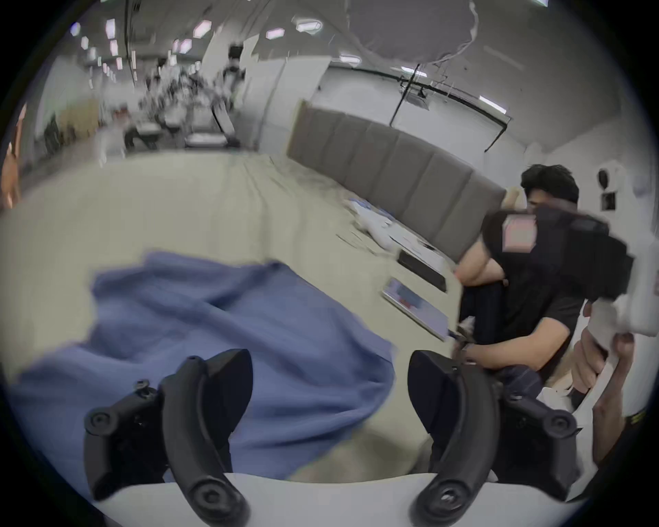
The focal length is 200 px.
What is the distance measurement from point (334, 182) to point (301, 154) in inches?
13.27

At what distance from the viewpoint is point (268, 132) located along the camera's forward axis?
2604 mm

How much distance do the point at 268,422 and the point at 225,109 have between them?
2.751m

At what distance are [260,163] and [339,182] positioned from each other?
380 mm

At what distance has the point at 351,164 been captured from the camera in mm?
824

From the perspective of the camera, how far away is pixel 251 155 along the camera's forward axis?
2.652 feet

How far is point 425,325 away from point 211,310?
31.0 cm

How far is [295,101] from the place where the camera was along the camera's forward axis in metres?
2.124

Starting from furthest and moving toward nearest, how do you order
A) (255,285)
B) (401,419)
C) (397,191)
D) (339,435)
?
(397,191) > (255,285) > (401,419) > (339,435)

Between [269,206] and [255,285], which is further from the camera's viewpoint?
[269,206]

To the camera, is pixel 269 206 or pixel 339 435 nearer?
pixel 339 435

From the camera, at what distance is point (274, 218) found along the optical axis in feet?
1.273

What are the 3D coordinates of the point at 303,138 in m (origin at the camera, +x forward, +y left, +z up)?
(0.947, 0.150, 0.715)

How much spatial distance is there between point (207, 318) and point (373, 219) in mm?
493

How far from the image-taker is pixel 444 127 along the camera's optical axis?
5.068 metres

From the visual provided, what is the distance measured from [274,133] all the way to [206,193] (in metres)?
2.934

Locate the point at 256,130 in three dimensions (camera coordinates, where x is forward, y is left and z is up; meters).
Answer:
(2.757, 1.297, 2.359)

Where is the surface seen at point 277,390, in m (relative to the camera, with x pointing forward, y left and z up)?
(0.146, 0.046, -0.111)

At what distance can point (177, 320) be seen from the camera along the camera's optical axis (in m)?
0.157

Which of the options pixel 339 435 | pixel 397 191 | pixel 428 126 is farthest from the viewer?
pixel 428 126

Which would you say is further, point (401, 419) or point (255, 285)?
point (255, 285)

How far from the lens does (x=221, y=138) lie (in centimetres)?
177.0

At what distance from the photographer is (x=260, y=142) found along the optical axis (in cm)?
277.1
